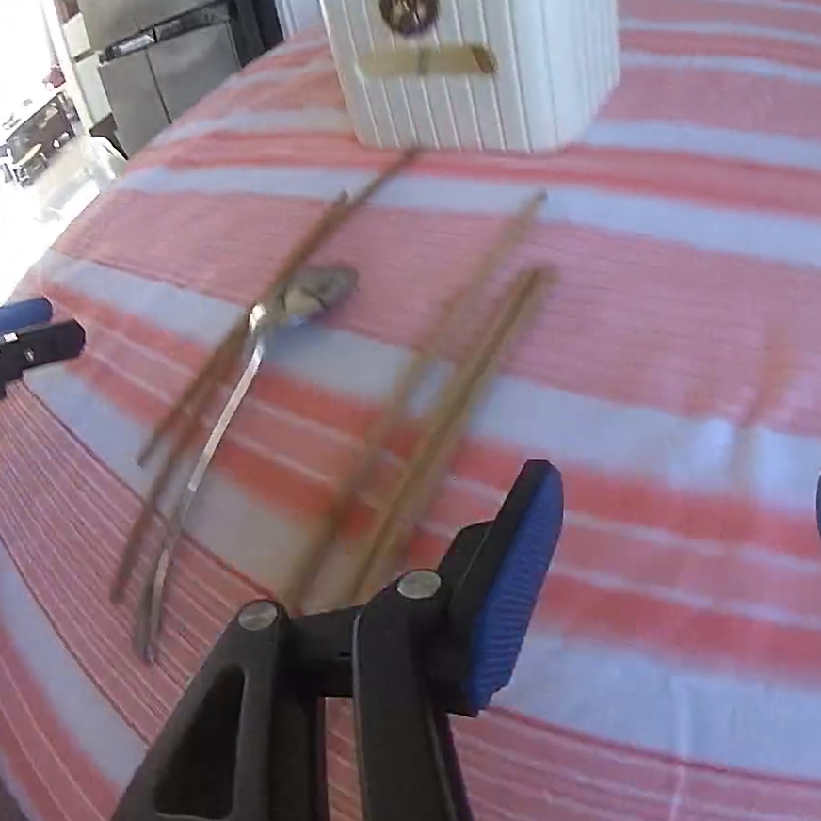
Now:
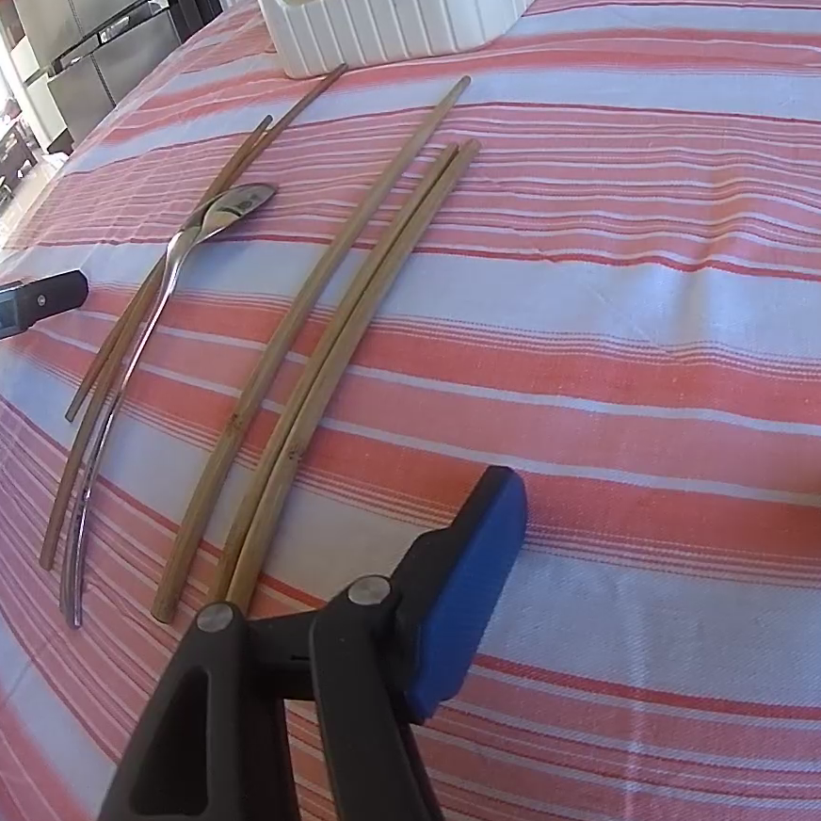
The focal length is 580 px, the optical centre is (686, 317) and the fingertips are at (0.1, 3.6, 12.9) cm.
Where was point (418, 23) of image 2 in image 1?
[495, 119]
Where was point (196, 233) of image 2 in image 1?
[279, 309]
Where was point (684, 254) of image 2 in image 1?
[739, 408]
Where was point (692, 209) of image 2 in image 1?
[747, 363]
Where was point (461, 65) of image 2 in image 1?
[537, 172]
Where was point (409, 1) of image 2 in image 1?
[488, 98]
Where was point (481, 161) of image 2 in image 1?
[559, 289]
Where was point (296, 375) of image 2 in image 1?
[391, 474]
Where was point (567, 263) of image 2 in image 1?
[638, 406]
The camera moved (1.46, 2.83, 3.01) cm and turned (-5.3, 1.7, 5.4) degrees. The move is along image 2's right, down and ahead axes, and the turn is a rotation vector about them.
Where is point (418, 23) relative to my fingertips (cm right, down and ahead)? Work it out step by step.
Same point in image 1: (495, 119)
Lens distortion: too large to triangulate
Depth ≈ 24.2 cm
Right of the camera ≈ -13.5 cm
Down from the camera ≈ -14.9 cm
From the fingertips = (right, down, depth) - fingertips = (-13.5, -14.9, 24.2) - (0.1, 3.6, 12.9) = (-13.6, -18.5, 11.3) cm
If I closed now, would that point be between the fingertips? no
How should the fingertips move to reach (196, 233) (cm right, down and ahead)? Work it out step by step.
Same point in image 1: (279, 309)
Lens distortion: too large to triangulate
Depth ≈ 16.6 cm
Right of the camera ≈ -19.4 cm
Down from the camera ≈ -3.3 cm
From the fingertips = (right, down, depth) - fingertips = (-19.4, -3.3, 16.6) - (0.1, 3.6, 12.9) = (-19.5, -6.9, 3.7) cm
If I closed now, would that point be between the fingertips? no
